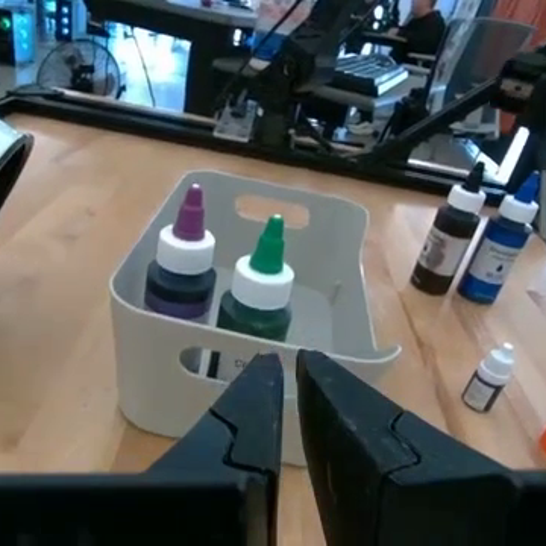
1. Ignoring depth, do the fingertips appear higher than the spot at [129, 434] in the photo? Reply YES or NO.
YES
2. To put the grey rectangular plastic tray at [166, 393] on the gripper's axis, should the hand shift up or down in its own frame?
down
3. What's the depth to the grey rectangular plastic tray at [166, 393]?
approximately 9.4 inches
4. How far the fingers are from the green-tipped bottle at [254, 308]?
approximately 4.4 inches
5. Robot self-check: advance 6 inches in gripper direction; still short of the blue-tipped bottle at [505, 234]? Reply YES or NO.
YES
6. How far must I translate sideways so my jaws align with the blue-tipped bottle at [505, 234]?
8.4 inches right
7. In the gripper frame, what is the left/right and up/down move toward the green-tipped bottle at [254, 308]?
0.1 inches left; 1.3 inches down
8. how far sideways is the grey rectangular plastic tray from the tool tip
1.8 inches left
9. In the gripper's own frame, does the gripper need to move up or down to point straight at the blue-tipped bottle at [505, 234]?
down
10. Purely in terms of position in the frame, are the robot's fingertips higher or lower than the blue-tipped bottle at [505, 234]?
lower
